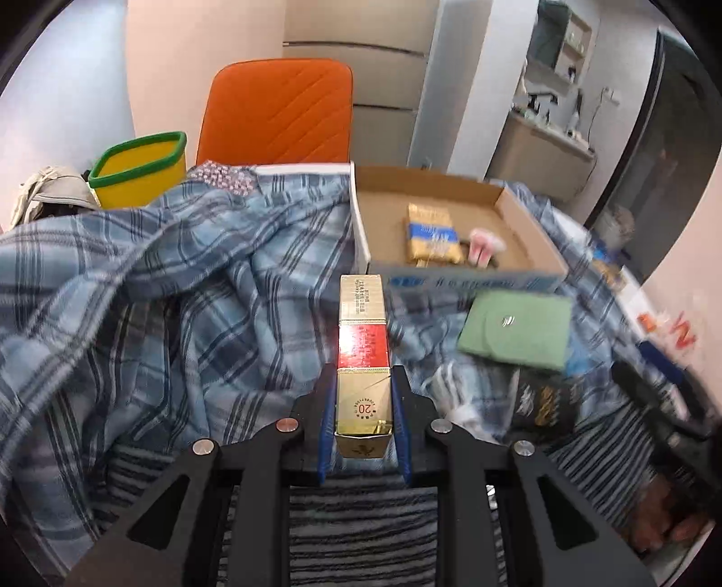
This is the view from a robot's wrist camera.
(1) I'd like the distance from the camera to pixel x=477, y=398.
A. 12 cm
B. 30 cm
C. 19 cm
Solution: C
(2) What's the length of the vector from pixel x=377, y=81 to pixel x=228, y=342?
A. 384 cm
B. 195 cm
C. 99 cm
D. 50 cm
Solution: C
(3) How far away from the viewer does pixel x=377, y=81 sit?
A. 30 cm
B. 75 cm
C. 47 cm
Solution: B
(4) Camera distance of pixel x=422, y=74?
A. 74 cm
B. 148 cm
Solution: A
(5) What depth would a depth sensor at the camera report for pixel x=228, y=342?
A. 7 cm
B. 19 cm
C. 11 cm
Solution: B
(6) How far does pixel x=570, y=431 lie from the point of view of this shot?
A. 15 cm
B. 30 cm
Solution: A
